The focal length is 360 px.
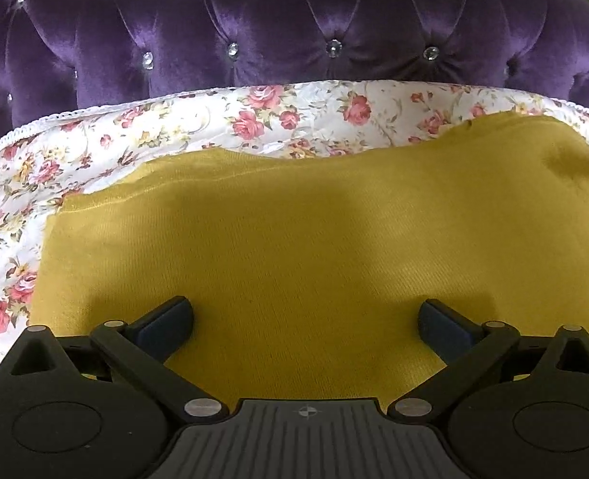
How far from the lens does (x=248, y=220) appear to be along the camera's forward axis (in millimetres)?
181

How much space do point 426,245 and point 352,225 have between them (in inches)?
1.52

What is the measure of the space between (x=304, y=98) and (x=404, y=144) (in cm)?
8.4

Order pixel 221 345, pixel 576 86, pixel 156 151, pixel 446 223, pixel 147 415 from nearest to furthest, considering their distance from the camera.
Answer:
1. pixel 147 415
2. pixel 221 345
3. pixel 446 223
4. pixel 156 151
5. pixel 576 86

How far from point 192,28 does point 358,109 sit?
0.605 feet

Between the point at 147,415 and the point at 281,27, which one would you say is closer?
the point at 147,415

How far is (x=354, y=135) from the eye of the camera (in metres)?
0.26

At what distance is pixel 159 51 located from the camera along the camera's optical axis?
30.4cm

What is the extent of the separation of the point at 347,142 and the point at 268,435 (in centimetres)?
23.0

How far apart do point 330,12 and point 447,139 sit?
0.16 metres

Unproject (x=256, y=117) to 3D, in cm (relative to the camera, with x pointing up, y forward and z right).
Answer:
(9.2, 25.8, -2.9)

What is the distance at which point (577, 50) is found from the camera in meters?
0.26

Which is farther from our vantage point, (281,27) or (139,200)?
(281,27)

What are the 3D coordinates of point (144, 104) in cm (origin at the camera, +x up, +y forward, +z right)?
(11.1, 26.4, -12.6)

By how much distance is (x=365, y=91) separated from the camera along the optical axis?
260 millimetres

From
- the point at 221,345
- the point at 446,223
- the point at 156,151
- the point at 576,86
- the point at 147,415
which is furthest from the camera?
the point at 576,86

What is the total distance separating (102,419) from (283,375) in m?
0.08

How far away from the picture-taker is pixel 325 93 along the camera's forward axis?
259 mm

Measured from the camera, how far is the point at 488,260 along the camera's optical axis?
16.1 centimetres

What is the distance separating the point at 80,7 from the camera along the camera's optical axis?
0.866 ft

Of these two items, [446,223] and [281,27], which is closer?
[446,223]

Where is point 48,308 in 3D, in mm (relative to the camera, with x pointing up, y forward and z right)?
(-34, 135, -115)

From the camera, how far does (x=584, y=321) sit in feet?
0.43
